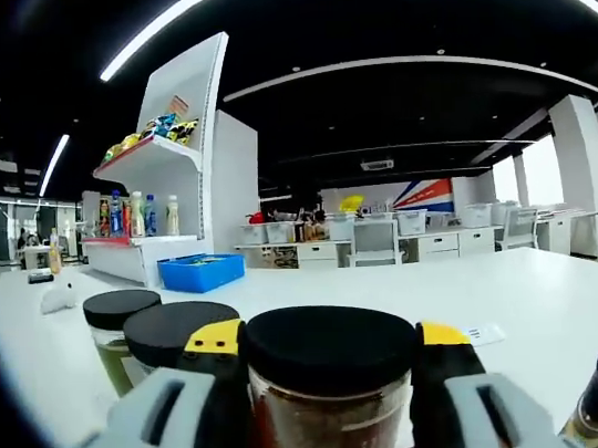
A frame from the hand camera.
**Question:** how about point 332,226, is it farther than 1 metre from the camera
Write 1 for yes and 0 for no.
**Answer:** 1

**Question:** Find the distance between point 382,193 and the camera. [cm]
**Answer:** The depth is 602.0 centimetres.

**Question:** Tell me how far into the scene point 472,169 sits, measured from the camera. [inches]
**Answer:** 197.5 inches or so.

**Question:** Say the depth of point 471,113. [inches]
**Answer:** Roughly 115.5 inches from the viewpoint.

